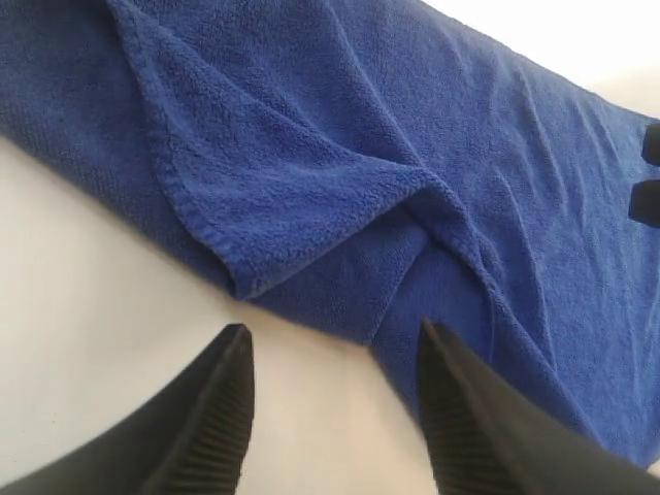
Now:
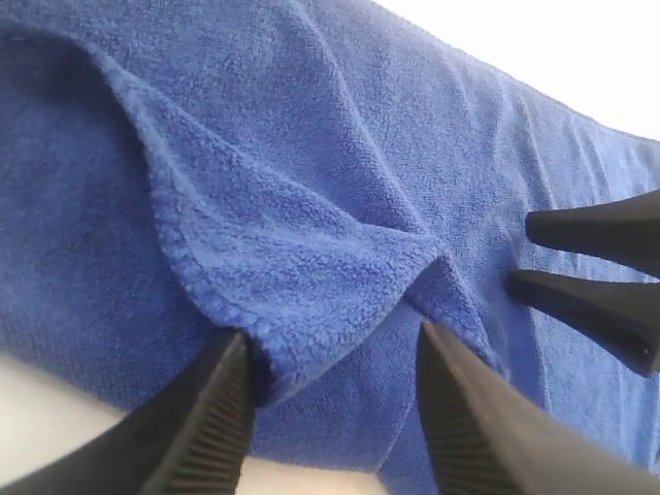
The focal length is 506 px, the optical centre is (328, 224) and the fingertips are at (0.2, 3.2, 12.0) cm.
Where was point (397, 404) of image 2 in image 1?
[386, 280]
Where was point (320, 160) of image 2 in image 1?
[322, 91]
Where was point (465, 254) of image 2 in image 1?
[462, 191]
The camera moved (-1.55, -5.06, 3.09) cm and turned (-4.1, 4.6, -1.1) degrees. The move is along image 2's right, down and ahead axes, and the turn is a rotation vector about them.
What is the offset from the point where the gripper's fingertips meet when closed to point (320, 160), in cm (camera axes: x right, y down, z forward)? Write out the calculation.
Match in image 1: (322, 91)
Lens distortion: small
Without the rotation = (322, 91) rotated by (4.1, -4.6, 1.1) degrees = (284, 50)
Shift in y = 50 - 160 = -110 px
Pixels from centre = 50 - 224 = -174 px
Depth = (focal length · move down - pixels from centre · move ahead) / shift = (506 · (-5.06) - (-174) · 3.09) / (-110) = (-2560.36 - (-537.66)) / (-110) = -2022.7 / (-110) = 18.4 cm
Right of the camera = (x - centre x) · depth / focal length = (320 - 328) · 18.4 / 506 = -0.3 cm
Down from the camera = (y - centre y) · depth / focal length = (160 - 224) · 18.4 / 506 = -2.3 cm
Offset = (right, down, depth) - fingertips = (-0.3, -2.3, 18.4) - (0.2, 3.2, 12.0) = (-0.5, -5.5, 6.4) cm
Between the fingers? no
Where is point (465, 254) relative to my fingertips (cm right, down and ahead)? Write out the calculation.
Match in image 1: (462, 191)
Lens distortion: small
Without the rotation = (462, 191) rotated by (4.1, -4.6, 1.1) degrees = (421, 157)
Shift in y = 157 - 254 = -97 px
Pixels from centre = 157 - 224 = -67 px
Depth = (focal length · move down - pixels from centre · move ahead) / shift = (506 · (-5.06) - (-67) · 3.09) / (-97) = (-2560.36 - (-207.03)) / (-97) = -2353.33 / (-97) = 24.3 cm
Right of the camera = (x - centre x) · depth / focal length = (465 - 328) · 24.3 / 506 = 6.6 cm
Down from the camera = (y - centre y) · depth / focal length = (254 - 224) · 24.3 / 506 = 1.4 cm
Offset = (right, down, depth) - fingertips = (6.6, 1.4, 24.3) - (0.2, 3.2, 12.0) = (6.4, -1.8, 12.3) cm
Between the fingers? no
